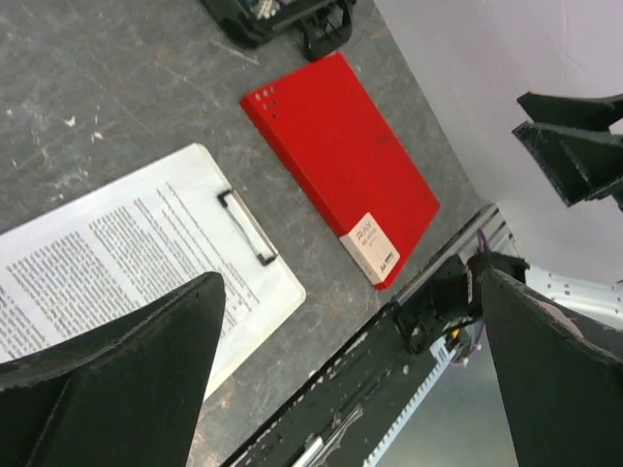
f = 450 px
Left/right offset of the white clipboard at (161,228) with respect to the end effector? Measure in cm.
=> 19.0 cm to the left
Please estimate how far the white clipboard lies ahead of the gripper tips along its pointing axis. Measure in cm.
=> 19.6 cm
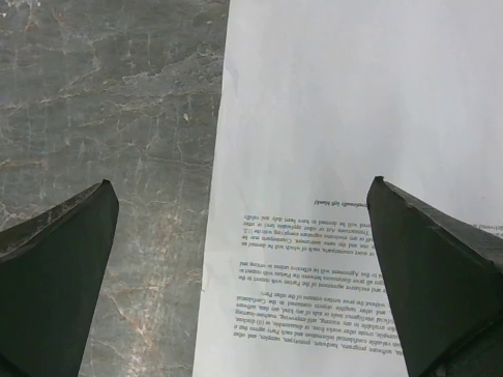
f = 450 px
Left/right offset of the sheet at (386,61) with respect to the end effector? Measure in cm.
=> 9.7 cm to the right
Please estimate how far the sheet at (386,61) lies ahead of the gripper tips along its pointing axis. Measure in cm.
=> 15.3 cm
